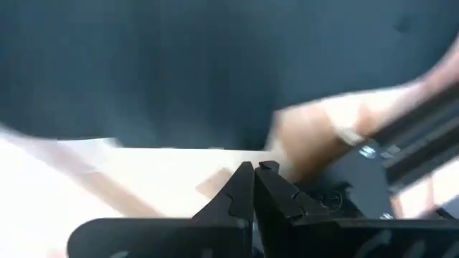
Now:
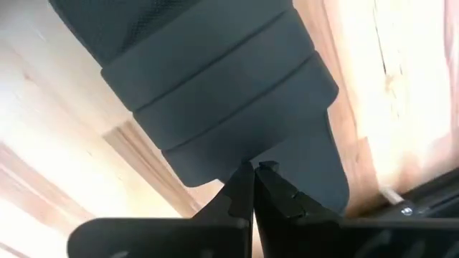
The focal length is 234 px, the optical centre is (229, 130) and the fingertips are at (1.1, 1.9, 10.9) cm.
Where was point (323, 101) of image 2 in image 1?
out of view
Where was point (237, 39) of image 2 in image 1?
out of view
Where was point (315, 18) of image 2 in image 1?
out of view
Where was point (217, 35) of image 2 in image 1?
out of view
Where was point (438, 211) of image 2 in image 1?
[410, 154]
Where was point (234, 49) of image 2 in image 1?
out of view
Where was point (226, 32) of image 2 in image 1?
out of view
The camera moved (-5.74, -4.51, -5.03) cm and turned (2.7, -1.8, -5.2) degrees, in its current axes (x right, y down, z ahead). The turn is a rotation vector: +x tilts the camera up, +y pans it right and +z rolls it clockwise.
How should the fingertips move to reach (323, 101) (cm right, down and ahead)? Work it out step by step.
In image 1: out of view, so can't triangulate
Depth by eye ≈ 13.2 cm
Right of the camera = (x − centre x) × depth ÷ focal length = (323 − 229) × 13.2 ÷ 234 = 5.3 cm
Down from the camera = (y − centre y) × depth ÷ focal length = (101 − 130) × 13.2 ÷ 234 = -1.6 cm
From the fingertips = (right, down, depth) − fingertips = (5.3, -1.6, 13.2) − (1.1, 1.9, 10.9) = (4.2, -3.5, 2.3) cm
Between the fingers? no
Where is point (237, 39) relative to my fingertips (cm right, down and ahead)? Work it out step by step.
In image 1: out of view, so can't triangulate
Depth by eye ≈ 11.3 cm
Right of the camera = (x − centre x) × depth ÷ focal length = (237 − 229) × 11.3 ÷ 234 = 0.4 cm
Down from the camera = (y − centre y) × depth ÷ focal length = (39 − 130) × 11.3 ÷ 234 = -4.4 cm
From the fingertips = (right, down, depth) − fingertips = (0.4, -4.4, 11.3) − (1.1, 1.9, 10.9) = (-0.7, -6.3, 0.4) cm
Between the fingers? no
